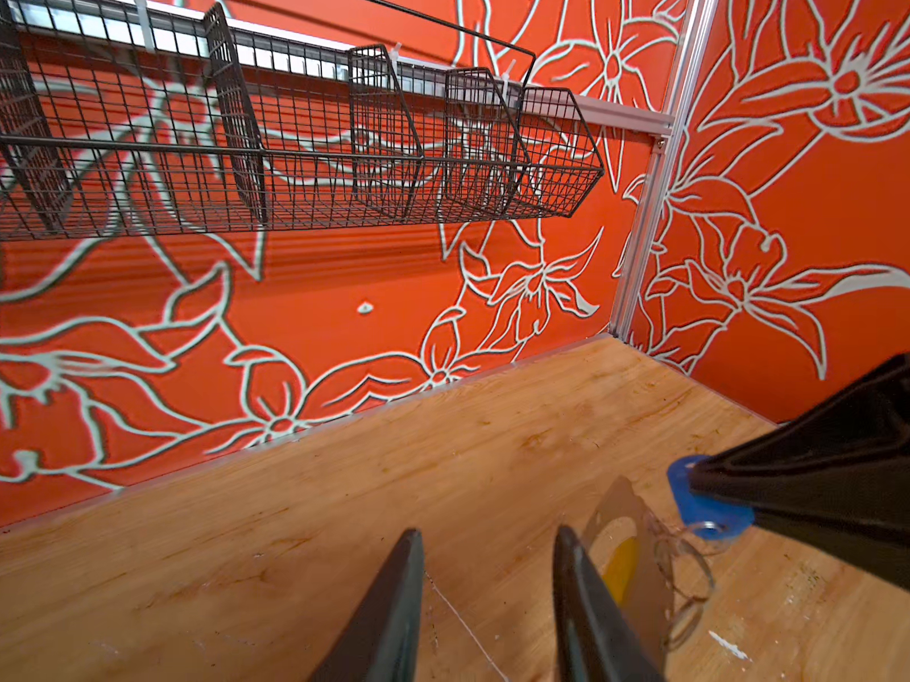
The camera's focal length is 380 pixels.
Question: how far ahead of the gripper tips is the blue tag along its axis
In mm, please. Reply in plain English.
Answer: The axial distance from the jaws to the blue tag is 35mm.

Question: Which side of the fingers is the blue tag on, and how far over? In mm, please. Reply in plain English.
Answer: To be in line with the blue tag, the fingertips should slide 79mm right.

